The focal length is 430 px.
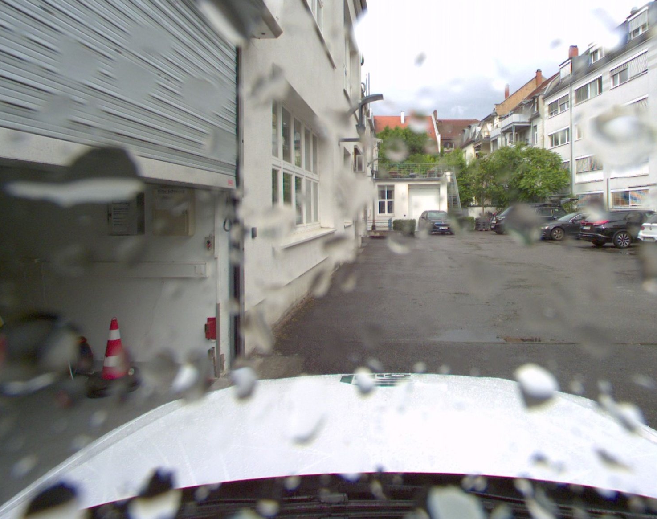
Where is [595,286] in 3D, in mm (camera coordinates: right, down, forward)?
(5100, 503, 7884)

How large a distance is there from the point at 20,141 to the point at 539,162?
40.8m

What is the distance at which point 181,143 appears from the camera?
2.99 meters

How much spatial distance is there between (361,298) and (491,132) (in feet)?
178

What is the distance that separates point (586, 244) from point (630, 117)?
1751 centimetres

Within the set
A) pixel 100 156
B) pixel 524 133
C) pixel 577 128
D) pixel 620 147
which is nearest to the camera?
pixel 100 156

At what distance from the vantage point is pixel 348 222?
13303 mm

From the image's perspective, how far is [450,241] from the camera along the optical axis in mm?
19785

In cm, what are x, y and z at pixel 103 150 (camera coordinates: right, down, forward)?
(-112, -55, 225)

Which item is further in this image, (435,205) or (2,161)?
(435,205)

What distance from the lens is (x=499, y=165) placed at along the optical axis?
37277 mm

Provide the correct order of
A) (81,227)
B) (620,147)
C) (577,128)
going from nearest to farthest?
1. (81,227)
2. (620,147)
3. (577,128)

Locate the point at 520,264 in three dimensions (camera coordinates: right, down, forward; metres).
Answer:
(5.22, 0.13, 11.36)

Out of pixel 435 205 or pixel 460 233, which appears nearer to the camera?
pixel 460 233

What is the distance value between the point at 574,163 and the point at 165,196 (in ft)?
132

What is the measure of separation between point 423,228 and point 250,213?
949 inches

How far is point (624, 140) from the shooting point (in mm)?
28759

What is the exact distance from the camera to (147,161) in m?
2.59

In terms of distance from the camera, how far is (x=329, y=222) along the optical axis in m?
9.85

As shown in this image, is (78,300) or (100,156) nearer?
(100,156)

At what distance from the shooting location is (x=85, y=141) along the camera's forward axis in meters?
2.11

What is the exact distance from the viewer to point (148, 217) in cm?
393

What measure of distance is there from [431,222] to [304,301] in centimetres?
2045
